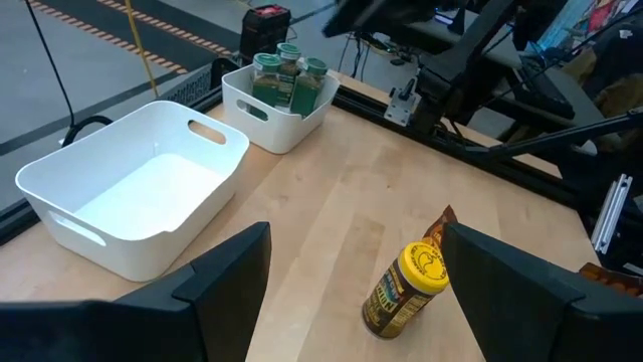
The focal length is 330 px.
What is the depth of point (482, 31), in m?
0.579
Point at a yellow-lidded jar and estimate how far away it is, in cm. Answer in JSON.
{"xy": [414, 281], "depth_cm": 28.3}
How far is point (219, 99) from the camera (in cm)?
58.3
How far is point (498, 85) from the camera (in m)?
0.904
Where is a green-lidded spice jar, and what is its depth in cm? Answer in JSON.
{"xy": [308, 83], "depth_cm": 56.3}
